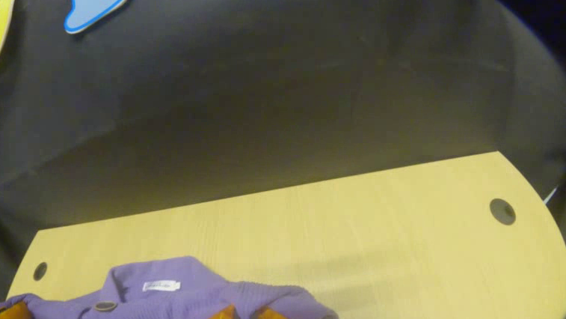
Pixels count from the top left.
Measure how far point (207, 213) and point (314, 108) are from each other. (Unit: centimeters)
24.1 centimeters
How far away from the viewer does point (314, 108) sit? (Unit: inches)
11.7 inches
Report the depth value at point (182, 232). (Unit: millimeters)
327 millimeters
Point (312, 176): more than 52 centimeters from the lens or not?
Nope
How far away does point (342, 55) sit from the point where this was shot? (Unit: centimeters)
25.5 centimeters
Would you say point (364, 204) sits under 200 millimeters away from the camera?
Nope
